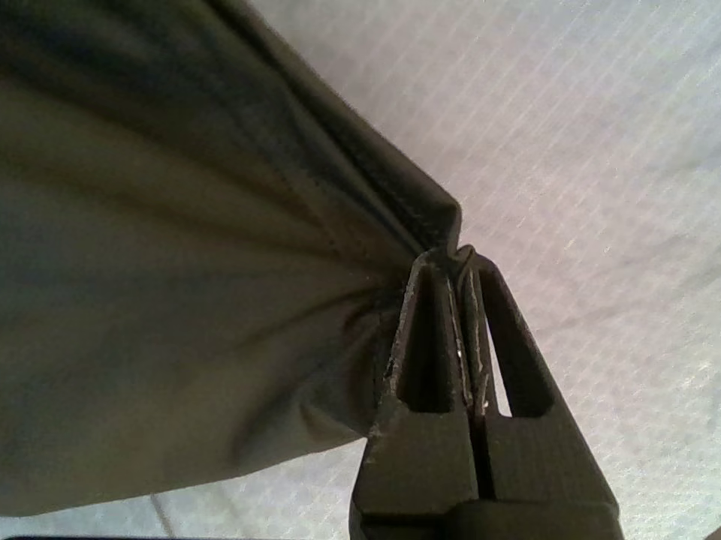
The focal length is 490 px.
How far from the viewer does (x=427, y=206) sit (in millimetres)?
136

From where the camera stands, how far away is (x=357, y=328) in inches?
5.73

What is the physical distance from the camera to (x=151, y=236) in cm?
13.3

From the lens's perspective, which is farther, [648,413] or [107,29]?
[648,413]

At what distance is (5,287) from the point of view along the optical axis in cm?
13.1

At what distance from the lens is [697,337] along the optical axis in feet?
0.575

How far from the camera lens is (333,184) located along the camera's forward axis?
0.138 m

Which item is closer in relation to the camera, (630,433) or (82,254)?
(82,254)

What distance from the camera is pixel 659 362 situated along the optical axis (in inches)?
6.90

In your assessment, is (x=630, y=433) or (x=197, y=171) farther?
(x=630, y=433)

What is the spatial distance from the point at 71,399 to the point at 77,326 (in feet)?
0.064

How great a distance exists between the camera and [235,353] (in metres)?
0.141

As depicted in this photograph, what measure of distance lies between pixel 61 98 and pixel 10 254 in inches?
1.61

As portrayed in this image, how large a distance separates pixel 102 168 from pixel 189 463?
85 millimetres

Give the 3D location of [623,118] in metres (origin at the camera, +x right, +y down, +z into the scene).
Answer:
(0.090, -0.052, 0.156)

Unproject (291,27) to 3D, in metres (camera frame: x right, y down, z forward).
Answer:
(-0.019, -0.069, 0.139)

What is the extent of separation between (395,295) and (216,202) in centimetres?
5.7

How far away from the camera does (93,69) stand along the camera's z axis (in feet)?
0.415

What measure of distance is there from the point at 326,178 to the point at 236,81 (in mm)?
34

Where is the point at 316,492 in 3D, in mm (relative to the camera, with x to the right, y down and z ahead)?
(-14, 75, 164)

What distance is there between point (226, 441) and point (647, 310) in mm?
152
